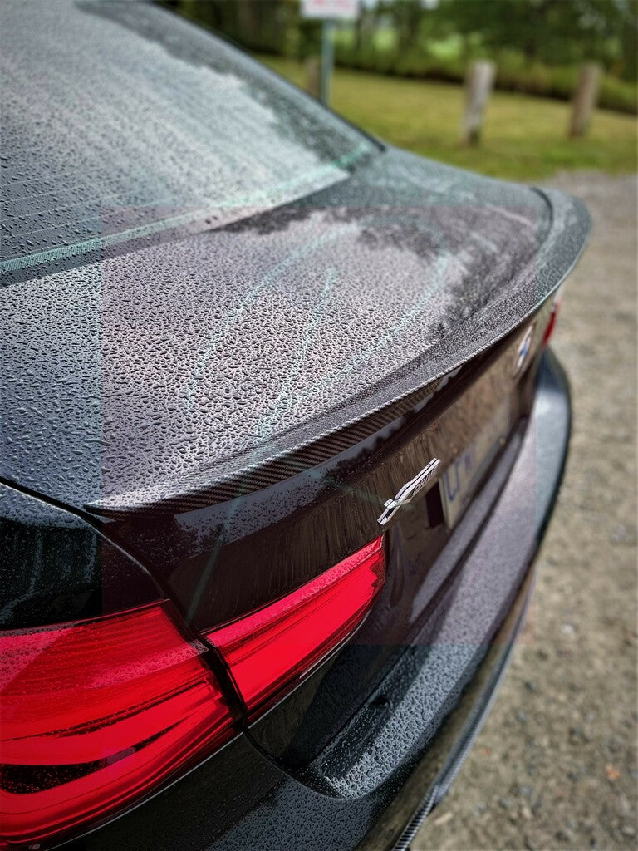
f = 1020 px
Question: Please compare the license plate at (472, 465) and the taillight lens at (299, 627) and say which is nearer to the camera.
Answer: The taillight lens.

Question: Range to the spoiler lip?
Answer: 1.32 m.

